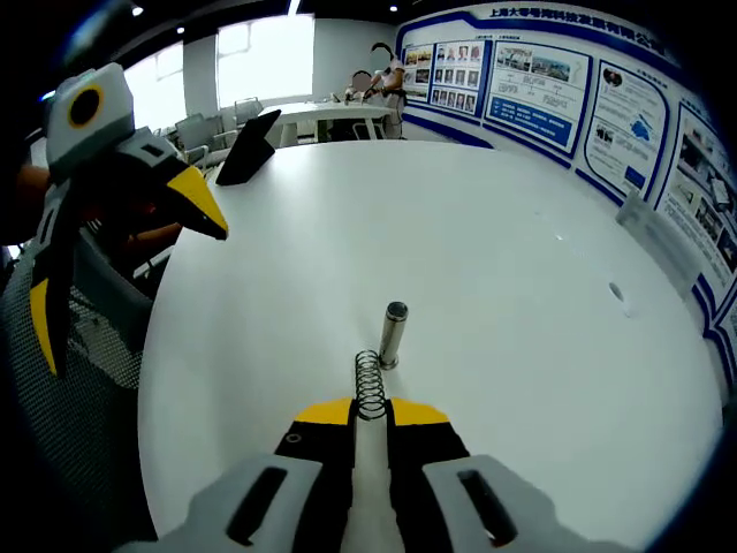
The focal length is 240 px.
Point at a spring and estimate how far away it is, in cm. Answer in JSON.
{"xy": [370, 385], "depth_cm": 15.0}
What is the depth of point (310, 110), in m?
1.535
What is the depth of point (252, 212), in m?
0.298
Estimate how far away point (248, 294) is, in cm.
19.8
